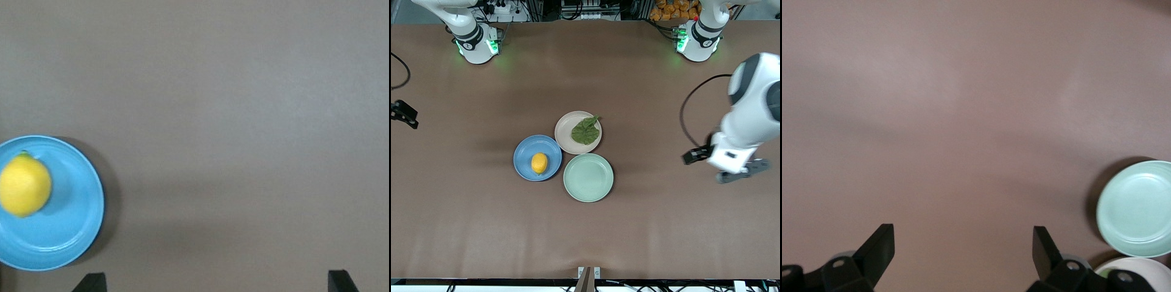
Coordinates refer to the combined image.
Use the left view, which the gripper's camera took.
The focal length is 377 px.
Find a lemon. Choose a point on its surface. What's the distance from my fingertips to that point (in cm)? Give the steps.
Where the fingertips would meet: pixel (219, 276), depth: about 16.4 cm
Lemon: pixel (24, 185), depth: about 50.7 cm
Forward = object depth - fingertip depth = 50.7 - 16.4 = 34.3 cm
Right of the fingertips: about -28.7 cm
Down from the fingertips: about 0.3 cm
Straight-line distance = sqrt(forward^2 + right^2 + down^2) = sqrt(34.3^2 + (-28.7)^2 + 0.3^2) = 44.7 cm
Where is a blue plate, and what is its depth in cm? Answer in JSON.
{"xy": [67, 225], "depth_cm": 55.7}
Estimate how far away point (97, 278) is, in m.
0.144
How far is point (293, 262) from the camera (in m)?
0.563
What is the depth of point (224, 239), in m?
0.564
